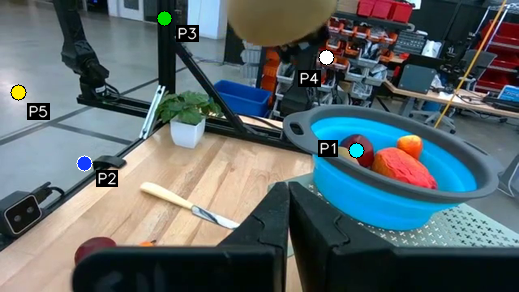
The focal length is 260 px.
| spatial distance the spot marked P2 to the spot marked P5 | 1.55 m. |
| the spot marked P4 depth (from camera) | 2.17 m. |
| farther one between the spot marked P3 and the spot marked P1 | The spot marked P3. |
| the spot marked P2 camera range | 1.81 m. |
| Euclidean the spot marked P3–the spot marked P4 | 1.79 m. |
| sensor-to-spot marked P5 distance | 2.59 m. |
